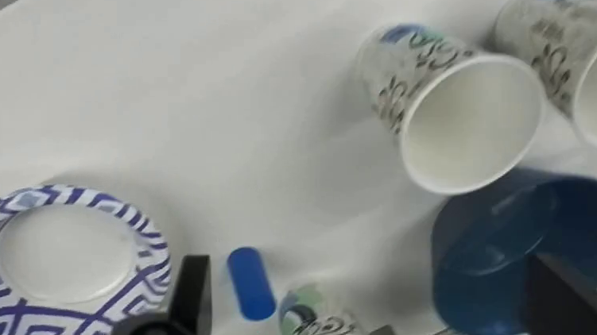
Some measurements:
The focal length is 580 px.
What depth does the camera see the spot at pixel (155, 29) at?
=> 381 mm
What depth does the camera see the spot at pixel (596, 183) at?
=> 476 mm
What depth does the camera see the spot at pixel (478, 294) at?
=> 558 mm
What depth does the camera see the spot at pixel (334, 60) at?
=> 428 mm
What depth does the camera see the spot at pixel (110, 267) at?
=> 460 mm
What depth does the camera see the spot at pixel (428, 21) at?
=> 433 mm
